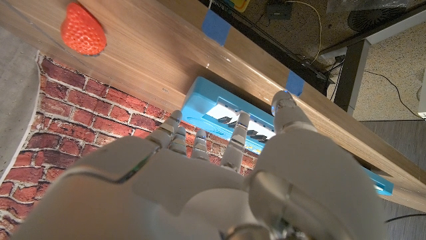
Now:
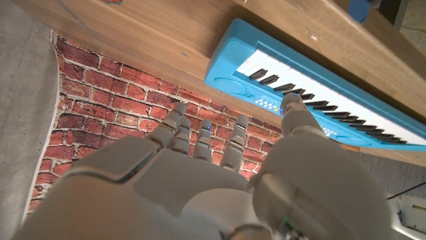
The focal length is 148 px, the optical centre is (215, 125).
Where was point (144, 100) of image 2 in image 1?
[128, 122]
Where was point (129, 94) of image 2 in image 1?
[112, 115]
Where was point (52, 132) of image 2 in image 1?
[20, 152]
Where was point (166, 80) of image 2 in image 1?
[151, 104]
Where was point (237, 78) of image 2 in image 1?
[207, 120]
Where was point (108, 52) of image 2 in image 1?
[95, 75]
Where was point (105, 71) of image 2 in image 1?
[90, 91]
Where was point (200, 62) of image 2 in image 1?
[180, 97]
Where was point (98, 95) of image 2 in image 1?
[80, 114]
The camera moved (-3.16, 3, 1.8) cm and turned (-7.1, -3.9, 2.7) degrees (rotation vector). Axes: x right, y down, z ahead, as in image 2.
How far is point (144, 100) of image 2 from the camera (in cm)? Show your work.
In image 1: (128, 122)
Lens distortion: small
Without the rotation = (128, 122) rotated by (7.1, 3.9, -2.7) degrees = (140, 108)
Shift in y = 108 − 100 = 8 px, too small to triangulate
Depth by eye ≈ 76.7 cm
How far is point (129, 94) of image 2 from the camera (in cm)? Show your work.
In image 1: (112, 115)
Lens distortion: small
Without the rotation = (112, 115) rotated by (7.1, 3.9, -2.7) degrees = (124, 102)
Shift in y = 102 − 94 = 8 px, too small to triangulate
Depth by eye ≈ 74.7 cm
